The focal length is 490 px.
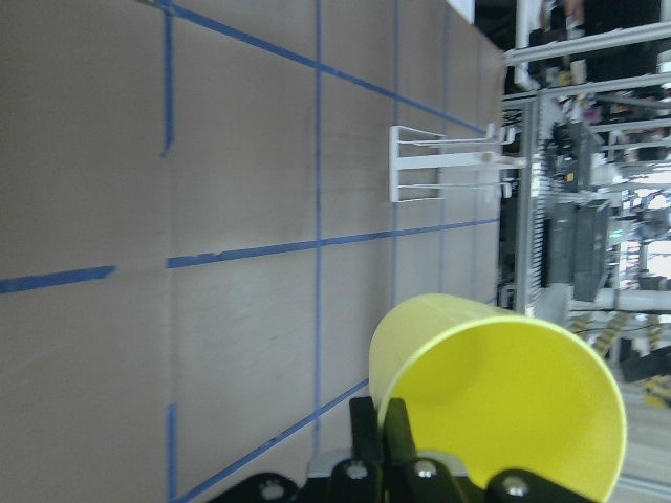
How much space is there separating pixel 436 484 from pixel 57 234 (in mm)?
363

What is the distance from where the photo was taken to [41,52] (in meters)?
0.359

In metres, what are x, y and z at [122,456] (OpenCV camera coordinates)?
(-0.191, 0.179, 0.428)

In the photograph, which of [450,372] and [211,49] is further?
[211,49]

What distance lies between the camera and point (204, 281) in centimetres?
50.2

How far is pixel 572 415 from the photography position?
16.7 centimetres

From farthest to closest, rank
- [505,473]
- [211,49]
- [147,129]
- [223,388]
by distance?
[223,388] > [211,49] > [147,129] > [505,473]

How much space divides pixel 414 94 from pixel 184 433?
2.367 ft

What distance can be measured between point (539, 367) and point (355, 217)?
59.4cm

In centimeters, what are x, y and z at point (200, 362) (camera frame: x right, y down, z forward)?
(-14.2, 11.2, 50.2)

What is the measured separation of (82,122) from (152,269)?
0.139m

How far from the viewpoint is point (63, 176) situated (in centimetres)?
37.6

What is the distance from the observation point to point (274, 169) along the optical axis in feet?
1.933

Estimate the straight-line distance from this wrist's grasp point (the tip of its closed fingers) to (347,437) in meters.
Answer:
0.646

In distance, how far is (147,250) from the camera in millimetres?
443

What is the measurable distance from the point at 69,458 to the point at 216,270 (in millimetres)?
212

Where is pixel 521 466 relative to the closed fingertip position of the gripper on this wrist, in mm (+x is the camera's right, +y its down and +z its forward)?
(54, 21, 17)

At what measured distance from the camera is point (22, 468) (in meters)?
0.357

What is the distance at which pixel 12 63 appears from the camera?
13.49 inches

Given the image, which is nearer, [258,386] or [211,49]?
[211,49]

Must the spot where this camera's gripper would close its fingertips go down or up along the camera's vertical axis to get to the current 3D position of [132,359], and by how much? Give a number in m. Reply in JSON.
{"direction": "down", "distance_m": 0.038}

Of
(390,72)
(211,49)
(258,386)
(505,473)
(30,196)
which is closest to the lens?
(505,473)

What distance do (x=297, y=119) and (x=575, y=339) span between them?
1.714 ft

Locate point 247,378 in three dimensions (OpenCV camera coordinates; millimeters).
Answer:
(-105, 146, 565)

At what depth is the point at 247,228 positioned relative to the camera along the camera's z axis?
1.822 ft

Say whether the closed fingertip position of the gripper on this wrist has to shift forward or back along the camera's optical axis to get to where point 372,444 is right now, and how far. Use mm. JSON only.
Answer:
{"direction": "back", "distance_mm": 33}
